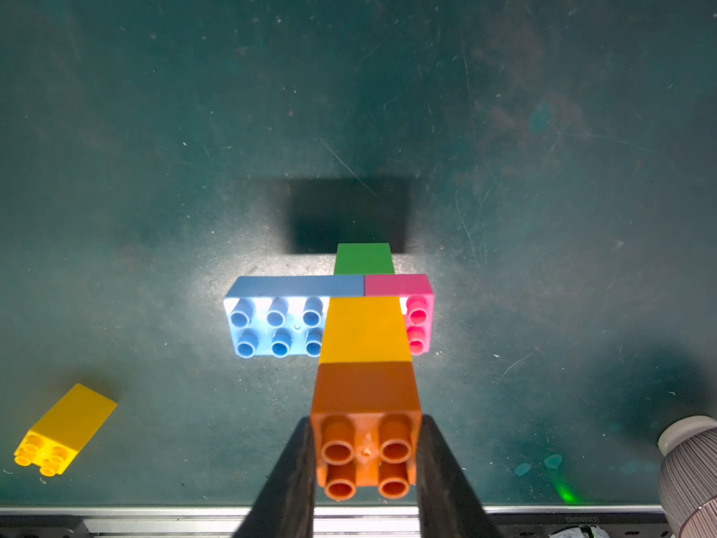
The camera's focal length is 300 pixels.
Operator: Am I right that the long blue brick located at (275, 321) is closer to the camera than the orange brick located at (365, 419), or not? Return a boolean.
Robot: false
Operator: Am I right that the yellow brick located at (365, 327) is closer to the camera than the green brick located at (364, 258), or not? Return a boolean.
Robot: true
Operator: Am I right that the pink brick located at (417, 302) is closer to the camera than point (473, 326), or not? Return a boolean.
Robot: true
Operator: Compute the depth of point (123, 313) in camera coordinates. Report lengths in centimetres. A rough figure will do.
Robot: 21 cm
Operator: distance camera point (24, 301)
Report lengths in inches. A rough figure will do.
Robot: 8 in
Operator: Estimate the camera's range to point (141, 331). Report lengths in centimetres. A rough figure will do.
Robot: 22 cm
